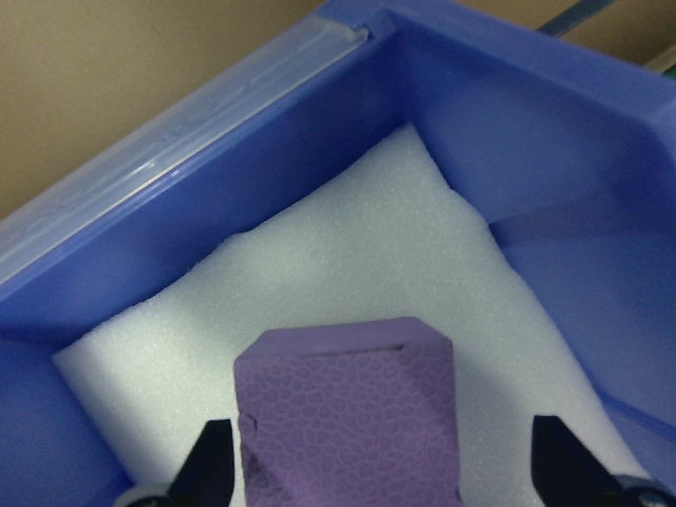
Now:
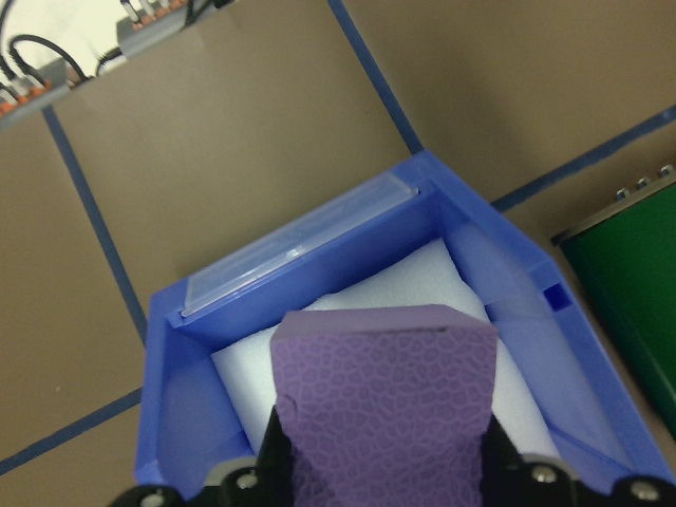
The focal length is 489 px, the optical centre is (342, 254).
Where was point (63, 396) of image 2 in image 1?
out of view
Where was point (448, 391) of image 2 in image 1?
moved
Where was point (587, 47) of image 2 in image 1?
out of view
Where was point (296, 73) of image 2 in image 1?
out of view
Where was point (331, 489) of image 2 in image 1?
moved
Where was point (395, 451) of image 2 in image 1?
moved
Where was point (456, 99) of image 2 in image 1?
out of view
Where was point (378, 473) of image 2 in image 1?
moved
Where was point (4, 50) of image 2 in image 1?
out of view
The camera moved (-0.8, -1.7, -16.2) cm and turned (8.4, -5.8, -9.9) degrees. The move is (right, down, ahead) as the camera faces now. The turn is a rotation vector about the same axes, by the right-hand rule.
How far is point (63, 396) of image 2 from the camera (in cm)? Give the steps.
Match in image 1: out of view, so can't triangulate
Depth: about 39.5 cm
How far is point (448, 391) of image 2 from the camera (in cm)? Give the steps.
Match in image 1: it moved, so can't triangulate
Depth: about 13.2 cm
